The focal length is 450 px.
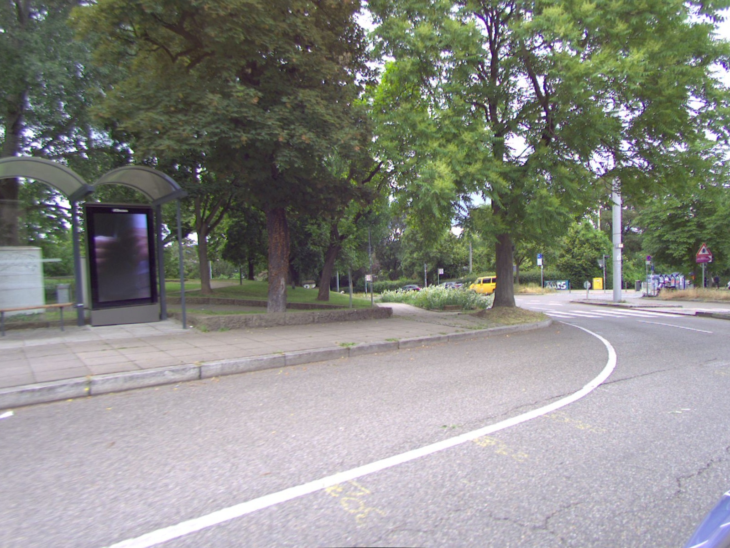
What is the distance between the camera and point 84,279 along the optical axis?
369 inches

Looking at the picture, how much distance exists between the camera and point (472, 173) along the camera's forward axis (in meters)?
9.37

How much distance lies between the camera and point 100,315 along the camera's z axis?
29.1 ft

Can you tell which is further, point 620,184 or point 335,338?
point 620,184

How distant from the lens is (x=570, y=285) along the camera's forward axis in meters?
50.7

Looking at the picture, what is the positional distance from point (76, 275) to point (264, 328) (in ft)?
12.0

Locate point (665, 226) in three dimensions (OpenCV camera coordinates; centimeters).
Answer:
(1881, -286, 2784)

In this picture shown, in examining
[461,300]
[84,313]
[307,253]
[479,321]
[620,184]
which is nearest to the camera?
[84,313]

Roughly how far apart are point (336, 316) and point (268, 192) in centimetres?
308

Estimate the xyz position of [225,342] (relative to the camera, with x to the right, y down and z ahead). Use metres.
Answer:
(-2.20, 1.04, 7.20)

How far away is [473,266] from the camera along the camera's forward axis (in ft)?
192

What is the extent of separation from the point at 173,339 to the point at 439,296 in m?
15.8

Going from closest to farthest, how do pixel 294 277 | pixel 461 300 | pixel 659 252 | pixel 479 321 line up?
1. pixel 479 321
2. pixel 461 300
3. pixel 659 252
4. pixel 294 277

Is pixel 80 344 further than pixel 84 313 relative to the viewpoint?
No

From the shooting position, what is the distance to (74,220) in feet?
28.4

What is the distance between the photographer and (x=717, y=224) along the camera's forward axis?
25954 mm

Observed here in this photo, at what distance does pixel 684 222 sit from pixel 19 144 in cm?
3723

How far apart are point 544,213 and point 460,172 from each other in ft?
7.64

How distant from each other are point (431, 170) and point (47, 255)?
734 cm

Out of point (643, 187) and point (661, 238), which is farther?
point (661, 238)

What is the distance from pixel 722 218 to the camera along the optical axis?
24461mm

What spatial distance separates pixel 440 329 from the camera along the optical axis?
30.6ft

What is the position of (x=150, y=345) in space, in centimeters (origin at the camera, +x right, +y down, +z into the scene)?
(-323, 103, 694)
